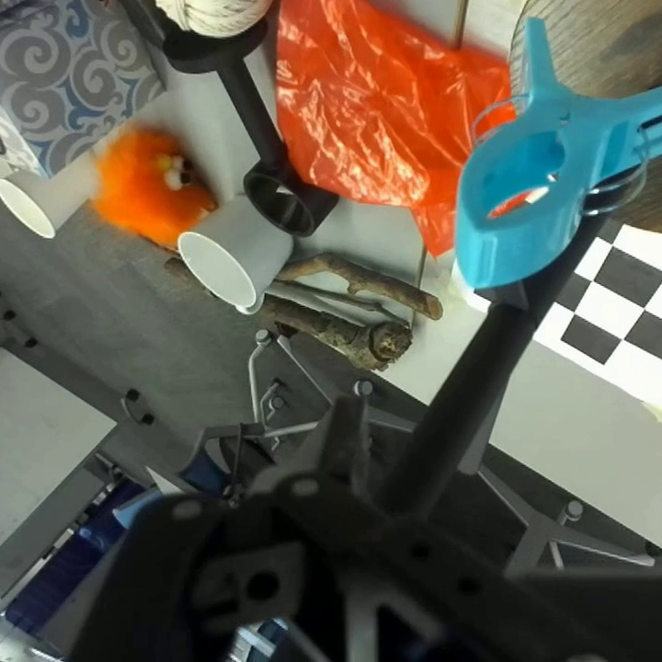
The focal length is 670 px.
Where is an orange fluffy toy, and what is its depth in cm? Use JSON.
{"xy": [153, 200], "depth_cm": 62.9}
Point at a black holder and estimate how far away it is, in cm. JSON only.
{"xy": [291, 200], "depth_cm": 55.1}
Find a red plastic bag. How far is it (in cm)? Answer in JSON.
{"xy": [386, 93], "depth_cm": 41.8}
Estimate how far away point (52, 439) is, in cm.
493.2
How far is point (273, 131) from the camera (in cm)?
50.6
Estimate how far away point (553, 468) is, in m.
0.70
